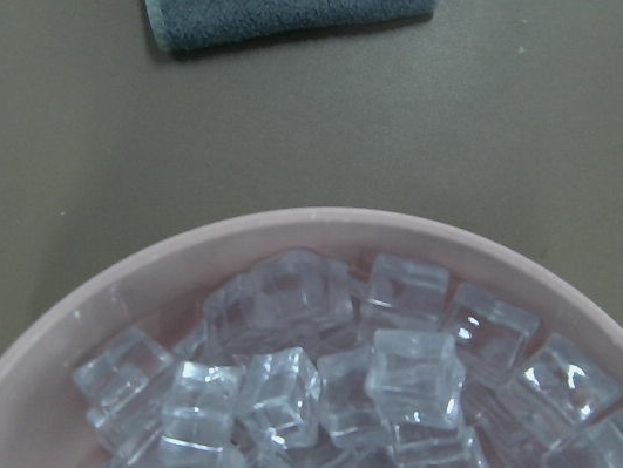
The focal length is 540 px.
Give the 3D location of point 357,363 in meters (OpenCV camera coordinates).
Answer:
(0.014, 0.040, 0.168)

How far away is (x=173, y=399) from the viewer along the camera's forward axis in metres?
0.17

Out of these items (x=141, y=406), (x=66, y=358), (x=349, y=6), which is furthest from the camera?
(x=349, y=6)

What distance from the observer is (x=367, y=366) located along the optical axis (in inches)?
6.48

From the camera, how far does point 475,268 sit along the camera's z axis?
5.58 inches

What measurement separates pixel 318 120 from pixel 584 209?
121mm

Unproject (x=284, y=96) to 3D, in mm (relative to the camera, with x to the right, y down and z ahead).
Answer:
(-12, -60, 237)

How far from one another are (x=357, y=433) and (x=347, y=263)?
0.183ft

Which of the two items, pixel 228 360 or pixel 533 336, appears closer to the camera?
pixel 533 336

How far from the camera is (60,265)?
229 millimetres

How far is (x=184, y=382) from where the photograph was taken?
6.58 inches

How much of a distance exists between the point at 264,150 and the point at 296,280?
0.295 feet

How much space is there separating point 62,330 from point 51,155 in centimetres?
12.6

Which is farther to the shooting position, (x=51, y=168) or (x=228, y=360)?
(x=51, y=168)

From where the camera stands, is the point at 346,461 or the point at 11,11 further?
the point at 11,11

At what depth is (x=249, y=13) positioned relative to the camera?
226mm

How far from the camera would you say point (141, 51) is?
0.24 meters

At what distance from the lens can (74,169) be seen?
23.3 centimetres

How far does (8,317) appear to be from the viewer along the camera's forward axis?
22.7cm

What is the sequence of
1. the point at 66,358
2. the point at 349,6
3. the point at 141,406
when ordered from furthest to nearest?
the point at 349,6 > the point at 141,406 > the point at 66,358

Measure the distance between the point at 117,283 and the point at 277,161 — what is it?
0.12 metres

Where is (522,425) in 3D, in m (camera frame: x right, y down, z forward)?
(0.062, 0.056, 0.158)

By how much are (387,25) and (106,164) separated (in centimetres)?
13.7
